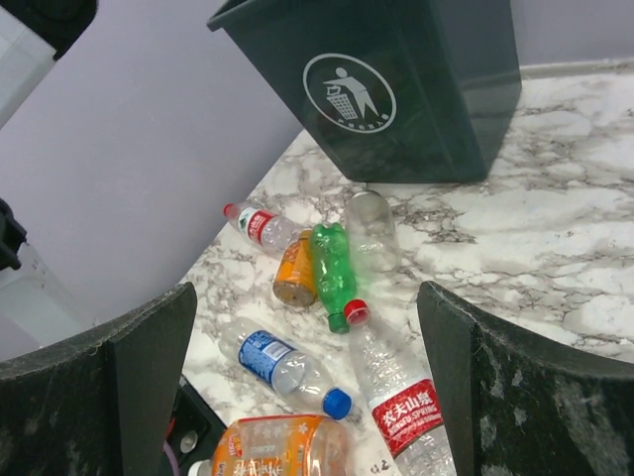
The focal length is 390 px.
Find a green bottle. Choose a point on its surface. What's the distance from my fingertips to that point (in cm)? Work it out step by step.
Where the fingertips would meet: pixel (304, 292), depth ≈ 14.9 cm
Green bottle: pixel (333, 277), depth ≈ 52.8 cm
Forward = object depth - fingertip depth = 52.8 - 14.9 = 37.9 cm
Right of the fingertips ≈ 2.4 cm
Down from the fingertips ≈ 3.0 cm
Distance = sqrt(forward^2 + right^2 + down^2) = sqrt(37.9^2 + 2.4^2 + 3.0^2) = 38.1 cm
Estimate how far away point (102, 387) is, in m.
0.087
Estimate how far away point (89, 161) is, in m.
0.708
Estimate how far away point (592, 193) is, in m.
0.455
